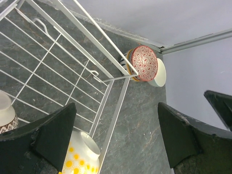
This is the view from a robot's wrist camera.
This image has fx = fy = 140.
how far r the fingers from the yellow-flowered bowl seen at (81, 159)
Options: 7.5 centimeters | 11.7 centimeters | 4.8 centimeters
11.7 centimeters

